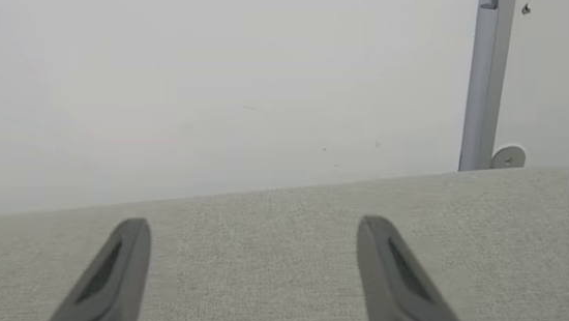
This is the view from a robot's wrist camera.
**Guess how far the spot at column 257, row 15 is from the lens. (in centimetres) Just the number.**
52.5

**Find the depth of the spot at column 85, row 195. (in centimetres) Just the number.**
61.7

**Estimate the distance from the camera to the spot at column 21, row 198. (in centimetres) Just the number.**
60.8

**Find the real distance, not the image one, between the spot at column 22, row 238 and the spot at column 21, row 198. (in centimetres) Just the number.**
21.5

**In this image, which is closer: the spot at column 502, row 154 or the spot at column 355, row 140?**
spot at column 355, row 140

